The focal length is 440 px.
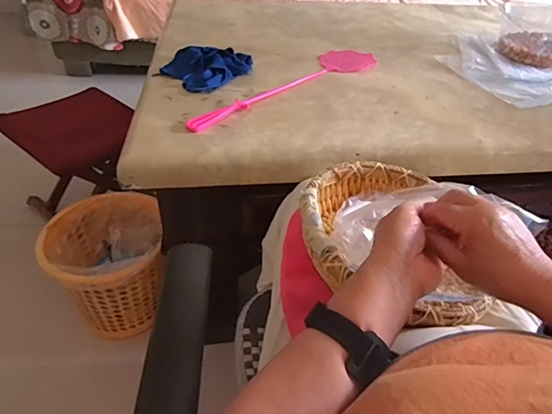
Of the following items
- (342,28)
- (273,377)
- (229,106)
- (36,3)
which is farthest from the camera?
(36,3)

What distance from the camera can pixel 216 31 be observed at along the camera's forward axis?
109.0 cm

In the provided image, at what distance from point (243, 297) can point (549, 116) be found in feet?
2.397

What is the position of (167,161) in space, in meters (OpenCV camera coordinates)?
(-0.158, -0.069, 0.661)

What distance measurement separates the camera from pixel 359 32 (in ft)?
3.748

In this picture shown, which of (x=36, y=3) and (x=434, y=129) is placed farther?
(x=36, y=3)

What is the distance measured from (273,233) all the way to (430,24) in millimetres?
908

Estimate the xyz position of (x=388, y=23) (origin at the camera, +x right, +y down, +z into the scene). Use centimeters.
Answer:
(33.1, -53.9, 121.7)

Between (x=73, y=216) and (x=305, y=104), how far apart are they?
54.5cm

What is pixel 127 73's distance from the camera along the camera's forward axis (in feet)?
6.366

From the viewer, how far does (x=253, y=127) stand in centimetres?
73.3

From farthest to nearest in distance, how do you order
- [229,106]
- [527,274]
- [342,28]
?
[342,28] > [229,106] > [527,274]

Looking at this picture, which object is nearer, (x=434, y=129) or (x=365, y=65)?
(x=434, y=129)

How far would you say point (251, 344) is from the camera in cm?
61.6

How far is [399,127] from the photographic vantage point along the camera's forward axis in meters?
0.745

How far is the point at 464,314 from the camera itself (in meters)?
0.443

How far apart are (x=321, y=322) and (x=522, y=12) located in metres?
1.354

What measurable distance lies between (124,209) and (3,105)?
99.5 cm

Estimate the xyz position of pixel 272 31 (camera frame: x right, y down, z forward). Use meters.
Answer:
(-0.006, -0.454, 1.098)

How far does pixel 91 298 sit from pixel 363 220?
0.605 meters

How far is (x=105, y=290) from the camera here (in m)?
0.875

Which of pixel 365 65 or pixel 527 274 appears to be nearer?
pixel 527 274

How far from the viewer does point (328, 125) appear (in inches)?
29.58
